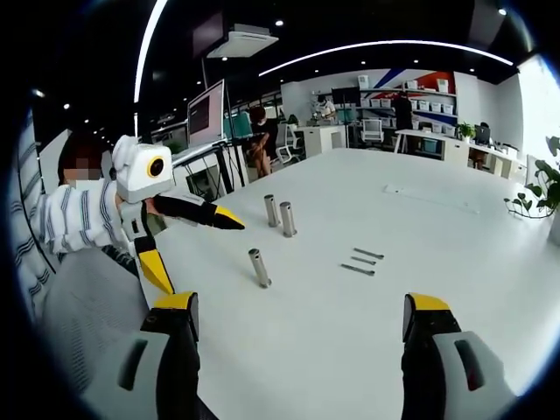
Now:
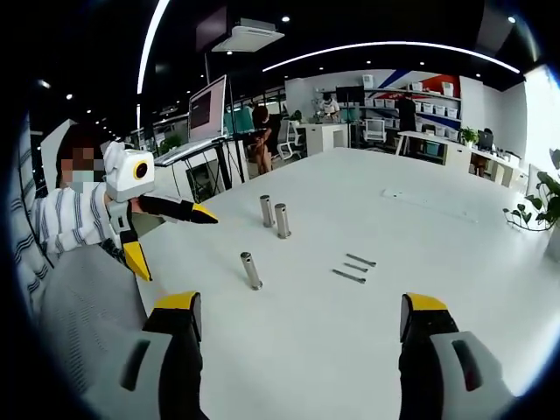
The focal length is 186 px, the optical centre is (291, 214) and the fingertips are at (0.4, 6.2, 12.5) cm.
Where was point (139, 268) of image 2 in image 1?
[156, 276]
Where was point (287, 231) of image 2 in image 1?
[293, 229]
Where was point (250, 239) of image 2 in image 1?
[256, 239]
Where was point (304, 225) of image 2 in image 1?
[309, 223]
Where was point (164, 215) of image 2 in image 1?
[182, 218]
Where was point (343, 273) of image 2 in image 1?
[351, 267]
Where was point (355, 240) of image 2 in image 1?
[359, 235]
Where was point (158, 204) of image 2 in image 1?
[176, 205]
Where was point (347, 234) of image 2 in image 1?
[351, 230]
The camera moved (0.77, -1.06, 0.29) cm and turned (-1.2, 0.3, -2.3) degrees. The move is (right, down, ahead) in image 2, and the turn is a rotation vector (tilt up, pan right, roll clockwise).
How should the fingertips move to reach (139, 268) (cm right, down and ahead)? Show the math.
Match in image 1: (156, 276)
Lens distortion: too large to triangulate
Depth: about 13.5 cm
Right of the camera: about -15.5 cm
Down from the camera: about 5.5 cm
Offset = (right, down, depth) - fingertips = (-15.5, 5.5, 13.5) - (0.4, 6.2, 12.5) = (-15.9, -0.7, 1.0) cm
Is that point where the fingertips would close? no
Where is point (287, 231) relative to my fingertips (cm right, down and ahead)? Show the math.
Match in image 1: (293, 229)
Lens distortion: small
Corrected for the turn = (293, 229) rotated by (1.2, -0.3, 2.3) degrees = (291, 225)
Disparity in y = 225 - 231 = -6 px, too small to triangulate
Depth: about 34.4 cm
Right of the camera = (x - centre x) * depth / focal length = (287 - 291) * 34.4 / 186 = -0.7 cm
Down from the camera = (y - centre y) * depth / focal length = (231 - 214) * 34.4 / 186 = 3.1 cm
Offset = (right, down, depth) - fingertips = (-0.7, 3.1, 34.4) - (0.4, 6.2, 12.5) = (-1.1, -3.1, 21.9) cm
Is that point where the fingertips would close? no
